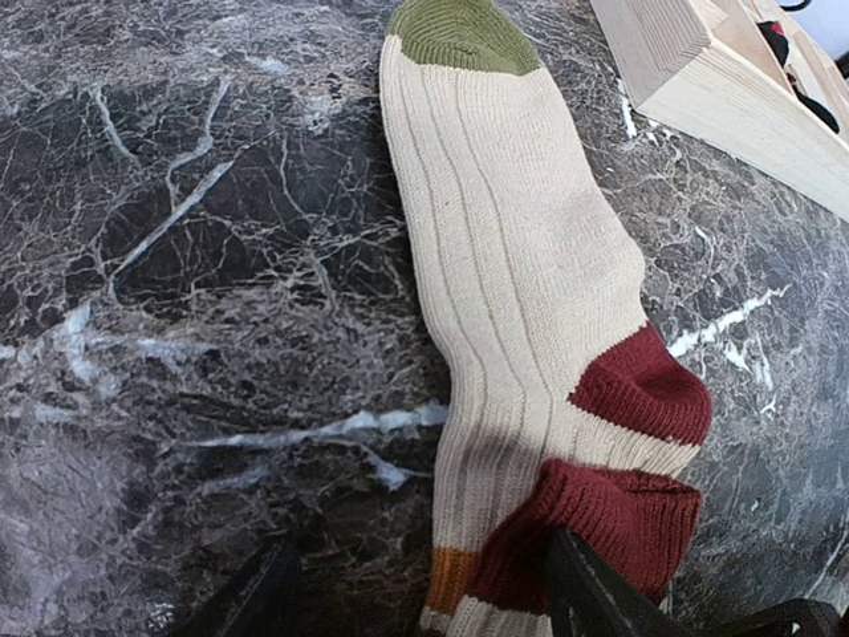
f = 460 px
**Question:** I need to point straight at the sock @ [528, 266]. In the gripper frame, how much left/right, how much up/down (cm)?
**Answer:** Move the gripper 3.0 cm right and 5.0 cm up.

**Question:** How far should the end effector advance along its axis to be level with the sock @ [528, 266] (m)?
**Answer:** Estimated 0.057 m.

